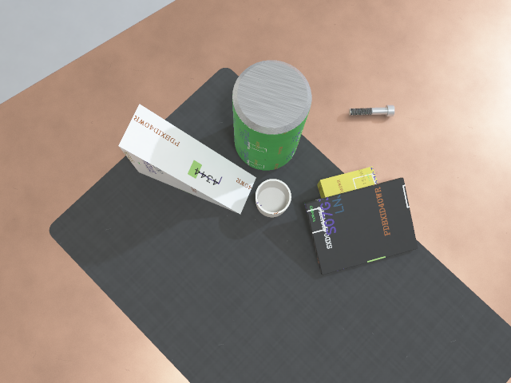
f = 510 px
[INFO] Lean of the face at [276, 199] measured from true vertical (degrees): 90
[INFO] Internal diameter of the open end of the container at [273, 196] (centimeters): 3.2
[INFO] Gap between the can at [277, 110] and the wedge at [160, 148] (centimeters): 0.7
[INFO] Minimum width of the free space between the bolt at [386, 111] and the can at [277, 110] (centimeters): 6.0
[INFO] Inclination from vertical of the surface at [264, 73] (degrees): 90
